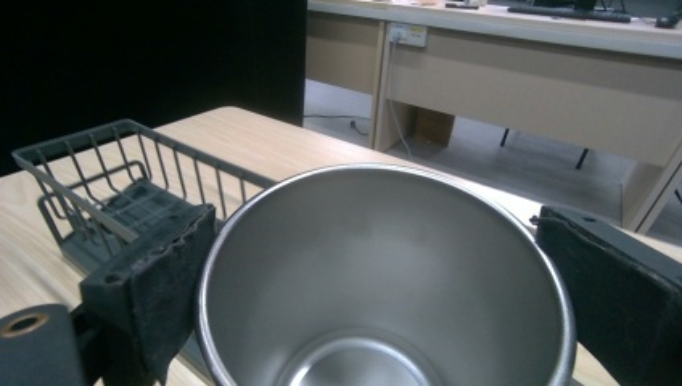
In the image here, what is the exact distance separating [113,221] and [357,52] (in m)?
1.640

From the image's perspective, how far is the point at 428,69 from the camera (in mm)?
1538

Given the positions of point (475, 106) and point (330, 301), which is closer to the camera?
point (330, 301)

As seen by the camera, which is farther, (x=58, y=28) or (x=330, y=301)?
(x=58, y=28)

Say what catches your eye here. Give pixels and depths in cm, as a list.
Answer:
- polished steel cup [386,282]: 11.3 cm

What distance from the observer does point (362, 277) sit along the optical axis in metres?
0.114

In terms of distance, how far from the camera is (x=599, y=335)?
73mm

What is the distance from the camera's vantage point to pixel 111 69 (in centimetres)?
91.8

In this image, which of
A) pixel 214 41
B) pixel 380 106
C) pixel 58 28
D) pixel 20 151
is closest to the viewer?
pixel 20 151

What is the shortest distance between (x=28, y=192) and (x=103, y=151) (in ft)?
0.358

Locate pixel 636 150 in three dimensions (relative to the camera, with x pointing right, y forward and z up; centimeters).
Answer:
(108.9, 127.7, 15.6)

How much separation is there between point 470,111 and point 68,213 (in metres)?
1.518

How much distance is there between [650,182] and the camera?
4.404 feet

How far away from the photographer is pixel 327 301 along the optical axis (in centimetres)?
11.2

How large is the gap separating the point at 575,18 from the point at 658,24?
0.830 ft

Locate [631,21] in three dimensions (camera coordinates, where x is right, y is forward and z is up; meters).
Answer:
(1.071, 1.280, 0.630)

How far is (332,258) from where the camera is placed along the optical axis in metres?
0.110

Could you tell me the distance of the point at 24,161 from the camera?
0.257 meters
